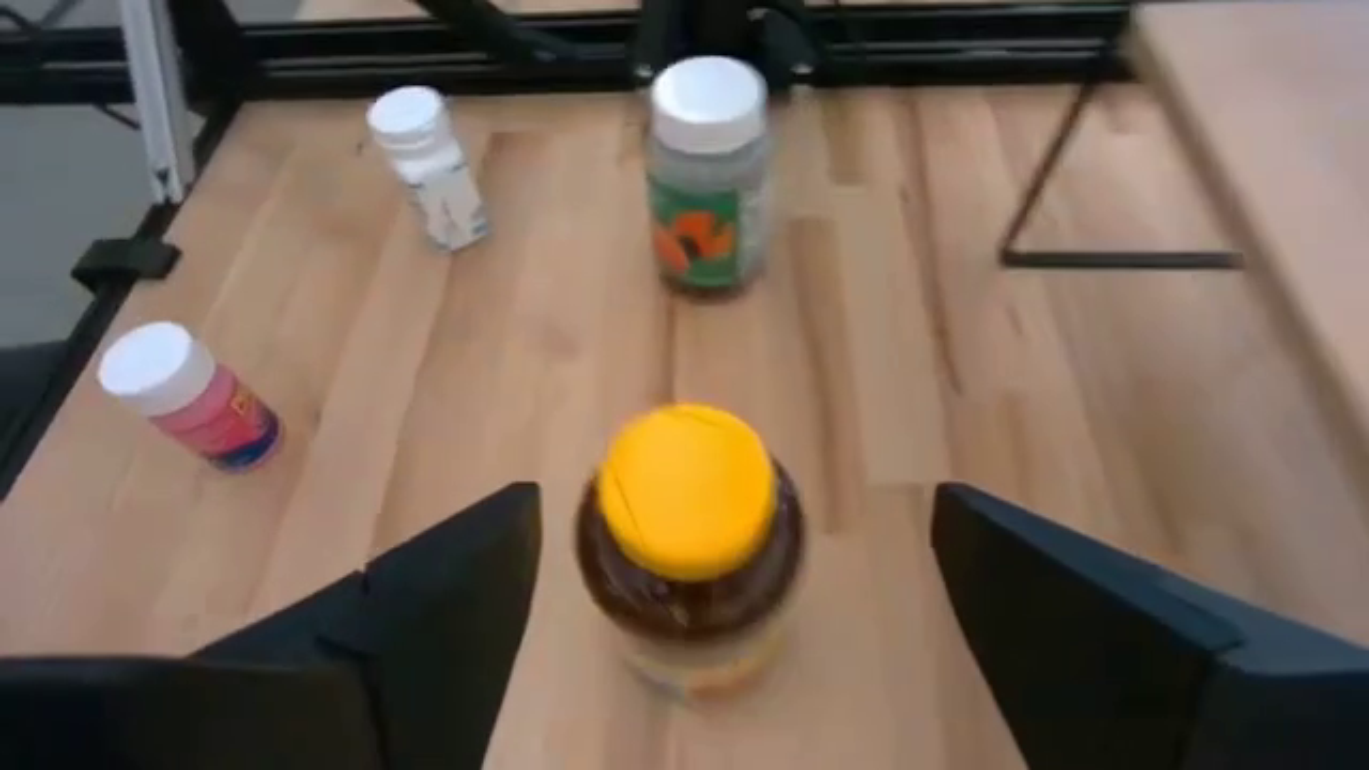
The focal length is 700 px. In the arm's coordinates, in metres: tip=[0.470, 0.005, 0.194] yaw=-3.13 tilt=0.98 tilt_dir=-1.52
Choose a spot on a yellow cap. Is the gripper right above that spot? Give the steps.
Yellow cap: at (685, 533)
Spot straight below the gripper: (732, 732)
Error right in the picture: about -0.014 m
Error up in the picture: about 0.029 m
Picture right, in the arm's axes = (cos(yaw), sin(yaw)) = (cos(-3.13), sin(-3.13)) = (-1.000, -0.012)
Picture up, in the arm's axes = (-sin(yaw), cos(yaw)) = (0.012, -1.000)
Move = error right * picture right + error up * picture up = -0.014 * (-1.000, -0.012) + 0.029 * (0.012, -1.000) = (0.014, -0.029) m
Goal = tip + move = (0.470, 0.005) + (0.014, -0.029) = (0.484, -0.024) m
Length of the move = sqrt(0.014^2 + (-0.029)^2) = 0.032 m
Lined up (within 0.02 m)? 0.032 >= 0.02, so no
